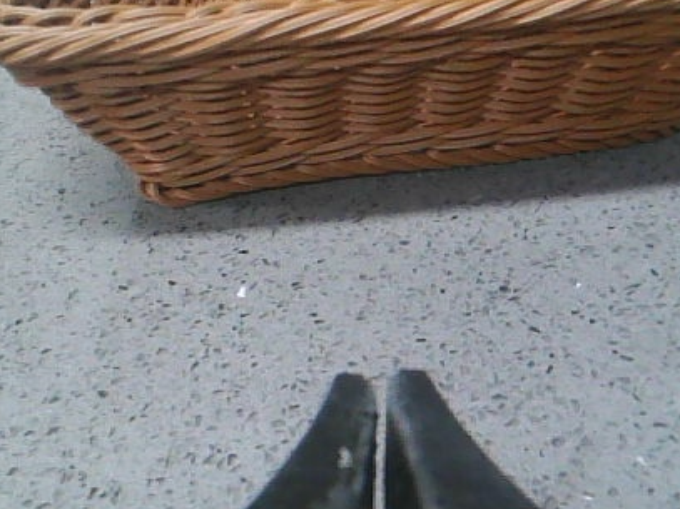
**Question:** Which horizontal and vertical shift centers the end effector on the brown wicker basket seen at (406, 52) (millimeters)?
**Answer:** 10 millimeters to the right; 43 millimeters up

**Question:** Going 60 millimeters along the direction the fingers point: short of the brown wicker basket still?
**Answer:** yes

